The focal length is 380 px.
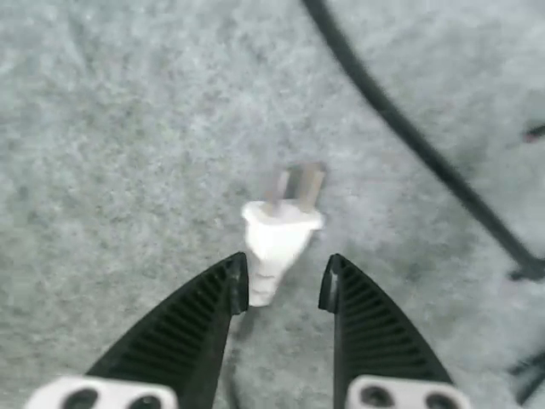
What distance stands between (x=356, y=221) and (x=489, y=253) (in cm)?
5.3

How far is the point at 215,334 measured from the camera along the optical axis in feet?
0.32

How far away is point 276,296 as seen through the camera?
0.15m

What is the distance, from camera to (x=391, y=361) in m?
0.08

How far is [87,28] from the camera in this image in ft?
0.34

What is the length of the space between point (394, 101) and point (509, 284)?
90mm

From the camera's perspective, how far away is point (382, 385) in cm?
7.4

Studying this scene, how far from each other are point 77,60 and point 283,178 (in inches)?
2.70

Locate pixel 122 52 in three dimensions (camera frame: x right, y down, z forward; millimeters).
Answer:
(-44, -43, 108)

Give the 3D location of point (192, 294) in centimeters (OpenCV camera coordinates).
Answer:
(-2.4, 2.5, 10.5)

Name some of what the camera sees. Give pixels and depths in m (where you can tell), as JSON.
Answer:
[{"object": "black cable", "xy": [408, 136]}, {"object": "loose white two-prong plug", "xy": [274, 236], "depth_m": 0.122}]

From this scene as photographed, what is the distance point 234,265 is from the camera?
118 mm

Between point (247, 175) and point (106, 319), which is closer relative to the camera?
point (247, 175)

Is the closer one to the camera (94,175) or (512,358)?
(94,175)

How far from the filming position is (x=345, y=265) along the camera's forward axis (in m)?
0.12

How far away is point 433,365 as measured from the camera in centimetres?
8.3

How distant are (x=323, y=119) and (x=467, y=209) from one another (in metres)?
0.06

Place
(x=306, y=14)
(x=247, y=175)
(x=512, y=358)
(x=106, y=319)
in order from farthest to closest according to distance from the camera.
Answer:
(x=512, y=358) → (x=106, y=319) → (x=247, y=175) → (x=306, y=14)
